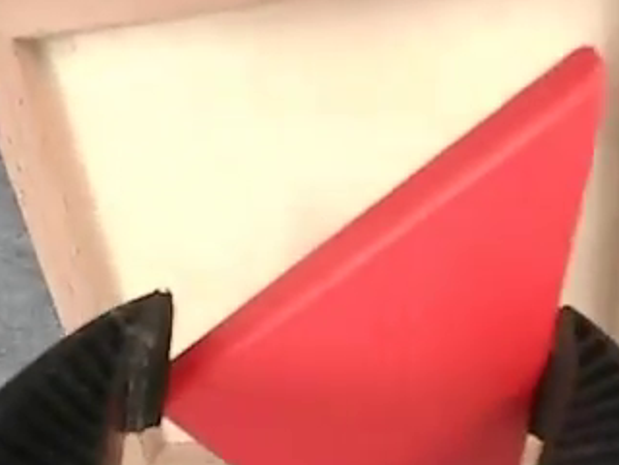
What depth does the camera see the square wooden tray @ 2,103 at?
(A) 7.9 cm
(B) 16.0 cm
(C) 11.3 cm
(B) 16.0 cm
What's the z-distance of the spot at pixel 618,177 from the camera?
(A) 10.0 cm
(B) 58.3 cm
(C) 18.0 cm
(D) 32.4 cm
(C) 18.0 cm
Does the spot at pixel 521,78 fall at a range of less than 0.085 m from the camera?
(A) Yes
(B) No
(B) No
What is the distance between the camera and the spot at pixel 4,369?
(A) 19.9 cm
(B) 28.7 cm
(A) 19.9 cm
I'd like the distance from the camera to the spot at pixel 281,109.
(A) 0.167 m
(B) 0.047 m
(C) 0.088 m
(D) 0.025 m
(A) 0.167 m
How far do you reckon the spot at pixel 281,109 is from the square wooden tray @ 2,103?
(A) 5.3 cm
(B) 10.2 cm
(A) 5.3 cm
